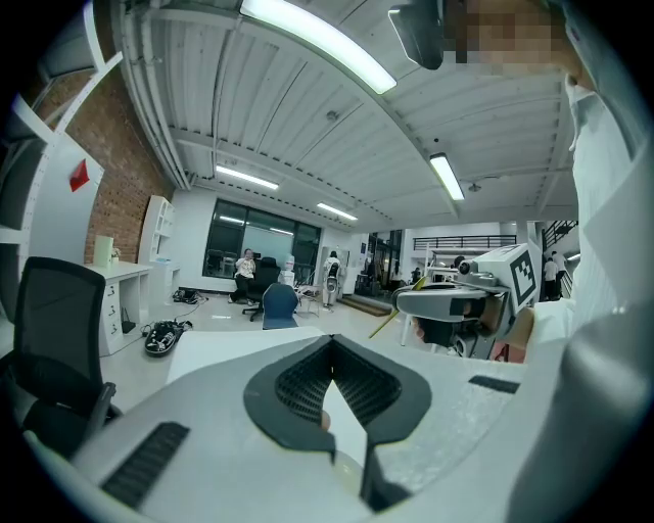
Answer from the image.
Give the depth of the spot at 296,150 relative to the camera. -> 2220 millimeters
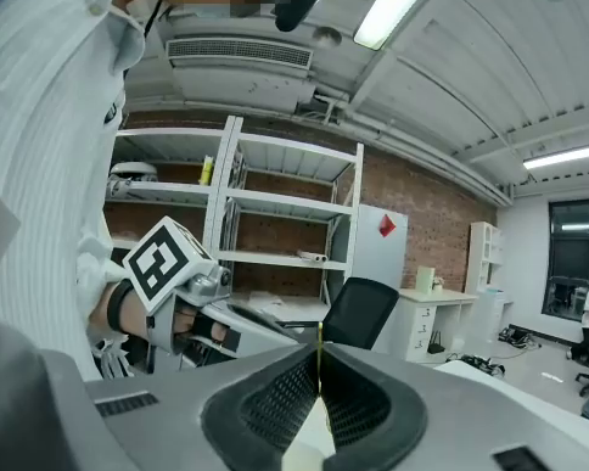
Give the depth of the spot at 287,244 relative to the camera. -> 1934 millimeters
